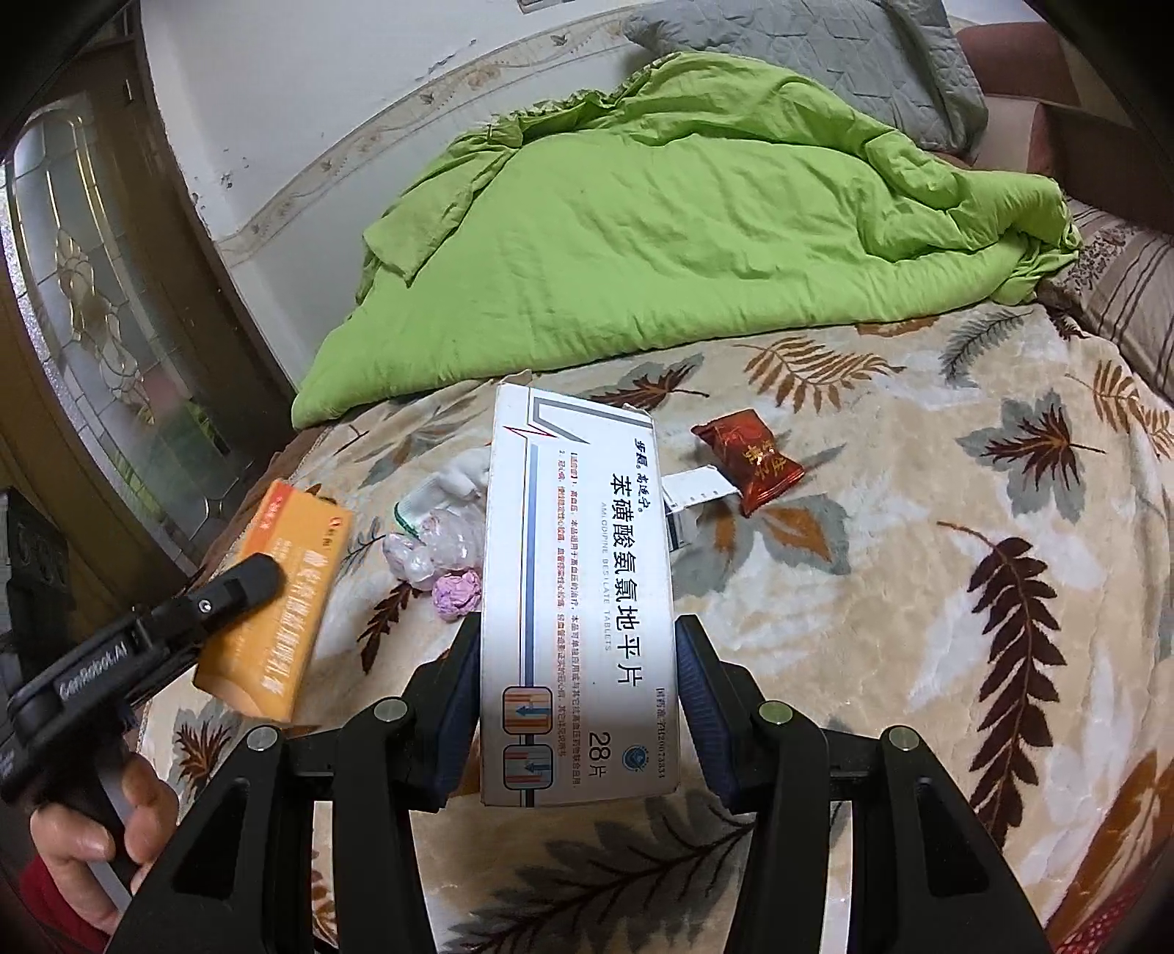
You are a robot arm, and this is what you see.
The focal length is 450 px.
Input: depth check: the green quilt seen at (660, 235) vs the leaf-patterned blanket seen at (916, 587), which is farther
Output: green quilt
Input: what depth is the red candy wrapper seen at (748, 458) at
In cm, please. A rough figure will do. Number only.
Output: 26
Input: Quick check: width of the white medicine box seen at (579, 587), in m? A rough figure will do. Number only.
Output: 0.05
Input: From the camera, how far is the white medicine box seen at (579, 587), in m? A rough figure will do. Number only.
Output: 0.11
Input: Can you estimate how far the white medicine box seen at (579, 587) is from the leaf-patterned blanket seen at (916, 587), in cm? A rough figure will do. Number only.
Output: 19
